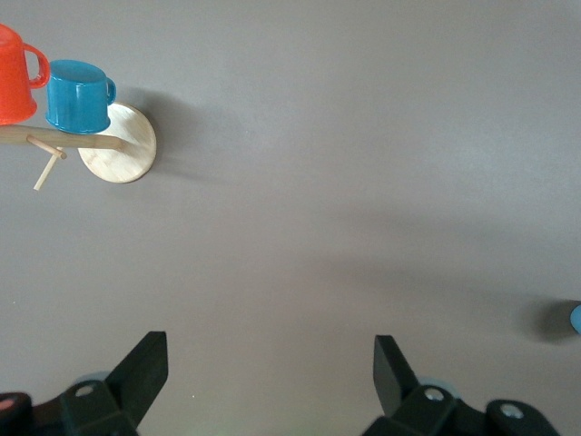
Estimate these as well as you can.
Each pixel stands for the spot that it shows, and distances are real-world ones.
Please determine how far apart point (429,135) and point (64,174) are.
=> Close to 619mm.
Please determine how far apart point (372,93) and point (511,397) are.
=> Close to 607mm.
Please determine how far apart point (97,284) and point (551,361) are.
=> Close to 835mm.
